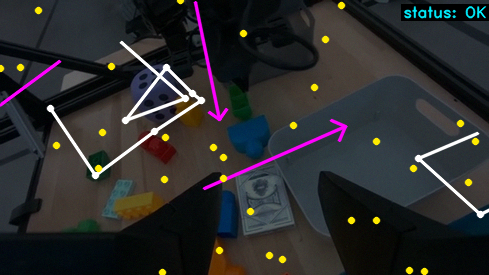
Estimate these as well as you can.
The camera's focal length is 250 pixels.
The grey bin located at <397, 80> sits 11.1 inches from the gripper's fingertips.
